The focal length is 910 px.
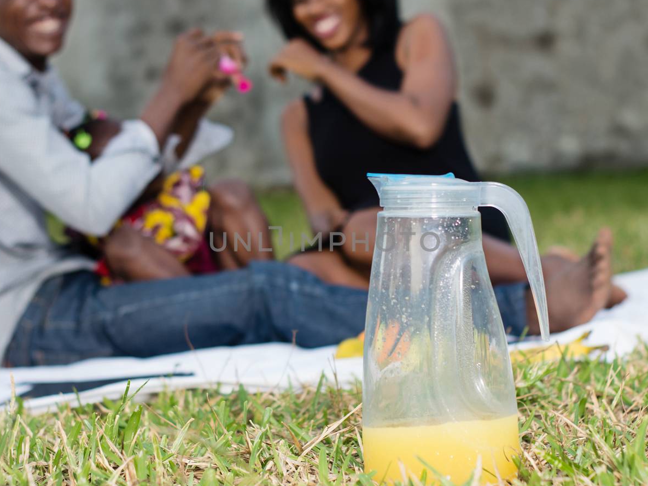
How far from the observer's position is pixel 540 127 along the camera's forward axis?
770cm

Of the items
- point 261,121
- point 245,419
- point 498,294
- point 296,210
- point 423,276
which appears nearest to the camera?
point 423,276

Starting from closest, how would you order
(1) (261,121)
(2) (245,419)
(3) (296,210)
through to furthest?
(2) (245,419)
(3) (296,210)
(1) (261,121)

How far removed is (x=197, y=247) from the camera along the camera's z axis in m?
2.32

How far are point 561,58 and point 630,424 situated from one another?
670 cm

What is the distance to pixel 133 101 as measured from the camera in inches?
296

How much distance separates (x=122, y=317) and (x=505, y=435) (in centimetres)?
119

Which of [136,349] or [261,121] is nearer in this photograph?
[136,349]

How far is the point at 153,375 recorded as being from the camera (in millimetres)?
1859

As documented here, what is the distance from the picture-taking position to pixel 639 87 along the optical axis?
7560 millimetres

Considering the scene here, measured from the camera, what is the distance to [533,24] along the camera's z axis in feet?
24.9

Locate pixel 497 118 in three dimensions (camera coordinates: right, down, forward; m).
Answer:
(1.48, -1.05, 7.67)

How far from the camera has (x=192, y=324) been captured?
81.9 inches

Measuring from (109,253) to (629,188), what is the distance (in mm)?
4567

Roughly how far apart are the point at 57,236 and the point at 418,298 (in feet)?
15.2

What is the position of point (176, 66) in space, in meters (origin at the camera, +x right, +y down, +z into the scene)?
(-0.37, -0.45, 2.29)

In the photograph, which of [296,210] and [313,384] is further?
[296,210]

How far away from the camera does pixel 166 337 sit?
2.11 meters

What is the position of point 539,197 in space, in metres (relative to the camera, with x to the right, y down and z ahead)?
(1.40, -0.30, 5.86)

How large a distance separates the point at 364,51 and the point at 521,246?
5.17 ft

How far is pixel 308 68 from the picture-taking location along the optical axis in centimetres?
244

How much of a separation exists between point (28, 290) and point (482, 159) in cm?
593
